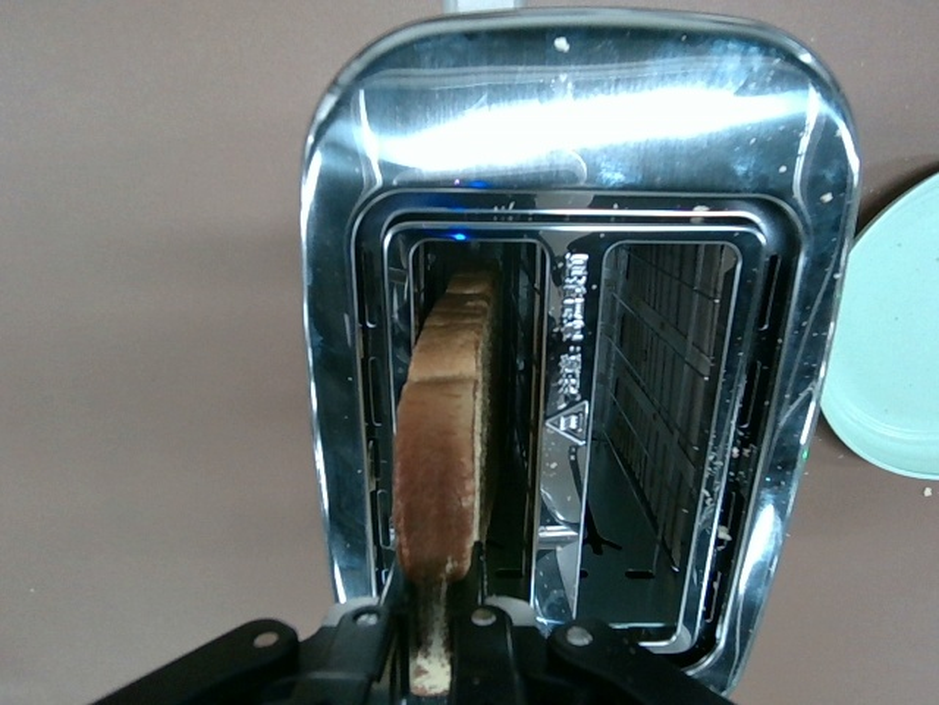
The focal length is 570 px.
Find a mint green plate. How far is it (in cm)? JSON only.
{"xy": [882, 388], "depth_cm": 35.4}
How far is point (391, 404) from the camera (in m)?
0.166
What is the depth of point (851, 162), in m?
0.143
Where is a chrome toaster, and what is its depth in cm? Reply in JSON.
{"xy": [650, 168], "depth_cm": 14.1}
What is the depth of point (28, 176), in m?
0.317
